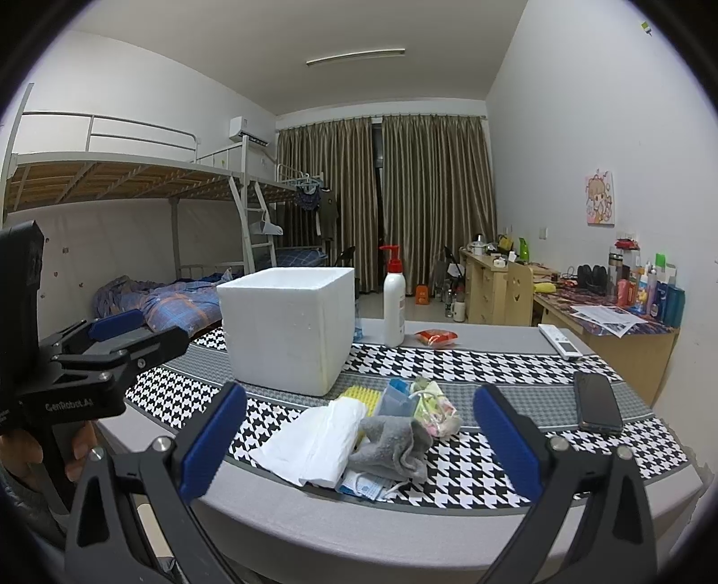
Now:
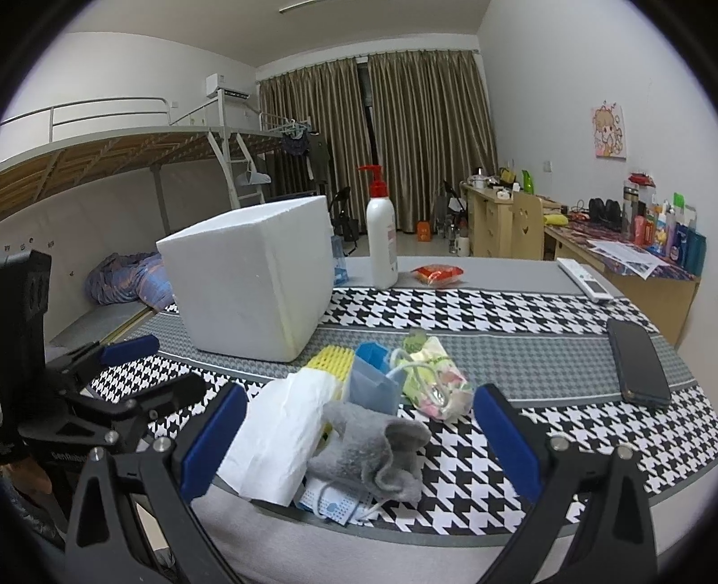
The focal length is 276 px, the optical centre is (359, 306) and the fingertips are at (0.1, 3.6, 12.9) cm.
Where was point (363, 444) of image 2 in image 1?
[397, 432]
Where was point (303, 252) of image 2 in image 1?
[339, 313]
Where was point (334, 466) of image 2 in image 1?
[373, 452]
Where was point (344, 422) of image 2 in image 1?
[382, 423]
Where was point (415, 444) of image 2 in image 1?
[422, 447]
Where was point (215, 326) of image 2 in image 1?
[263, 364]
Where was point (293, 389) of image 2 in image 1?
[336, 409]
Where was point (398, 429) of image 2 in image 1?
[415, 428]
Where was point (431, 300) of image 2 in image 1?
[430, 357]
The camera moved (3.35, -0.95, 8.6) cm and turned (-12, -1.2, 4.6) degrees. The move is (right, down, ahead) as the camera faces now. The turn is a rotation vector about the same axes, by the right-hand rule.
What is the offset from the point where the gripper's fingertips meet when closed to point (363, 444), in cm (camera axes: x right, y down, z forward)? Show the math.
Same point in image 1: (397, 432)
Lens distortion: small
Without the rotation = (397, 432) rotated by (12, 1.2, -4.6) degrees = (407, 364)
Parallax in y = 364 - 444 = -80 px
Pixels from centre = 364 - 306 = 58 px
Depth = (focal length * move down - pixels from centre * move ahead) / parallax = (276 * (-0.95) - 58 * 8.6) / (-80) = (-262.2 - 498.8) / (-80) = -761 / (-80) = 9.5 cm
Right of the camera: about 0.1 cm
Down from the camera: about 5.2 cm
Offset = (right, down, depth) - fingertips = (0.1, 5.2, 9.5) - (0.1, 3.6, 12.9) = (0.0, 1.6, -3.4) cm
If I closed now, would that point be between the fingertips? maybe
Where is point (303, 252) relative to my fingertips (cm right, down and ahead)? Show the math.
Same point in image 1: (339, 313)
Lens distortion: small
Without the rotation = (339, 313) rotated by (12, 1.2, -4.6) degrees = (343, 256)
Parallax in x = 343 - 303 = 40 px
Pixels from centre = 343 - 359 = -16 px
Depth = (focal length * move right - pixels from centre * move ahead) / parallax = (276 * 3.35 - (-16) * 8.6) / 40 = (924.6 - (-137.6)) / 40 = 1062.2 / 40 = 26.6 cm
Right of the camera: about -5.6 cm
Down from the camera: about -5.3 cm
Offset = (right, down, depth) - fingertips = (-5.6, -5.3, 26.6) - (0.1, 3.6, 12.9) = (-5.7, -8.9, 13.7) cm
If I closed now, would that point be between the fingertips? no
